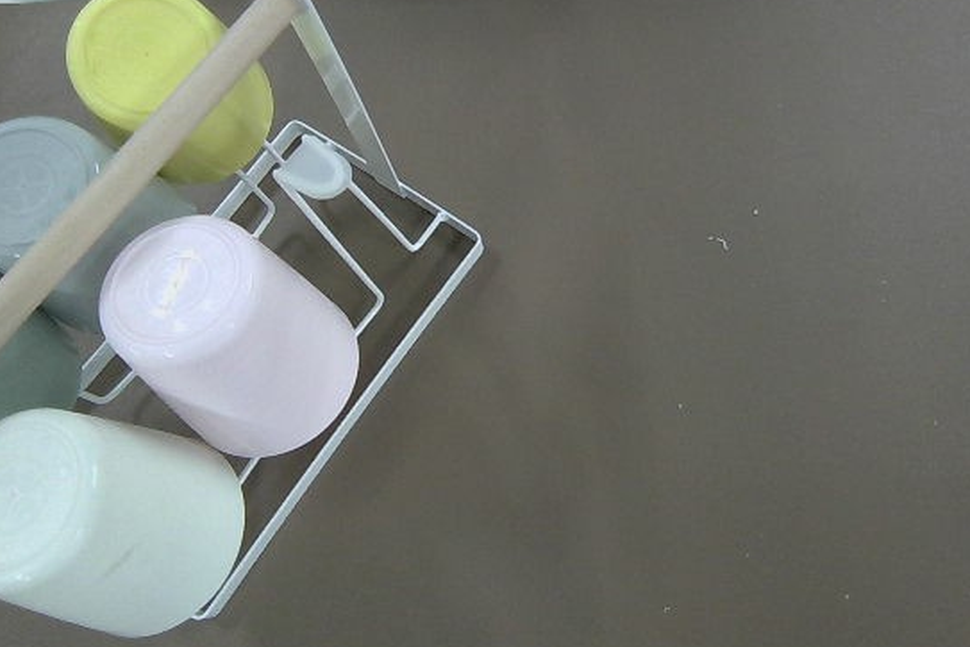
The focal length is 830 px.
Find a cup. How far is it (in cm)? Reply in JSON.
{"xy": [209, 317], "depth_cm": 26.9}
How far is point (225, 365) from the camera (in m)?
0.276
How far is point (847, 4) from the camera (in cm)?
48.9
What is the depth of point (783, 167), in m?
0.456
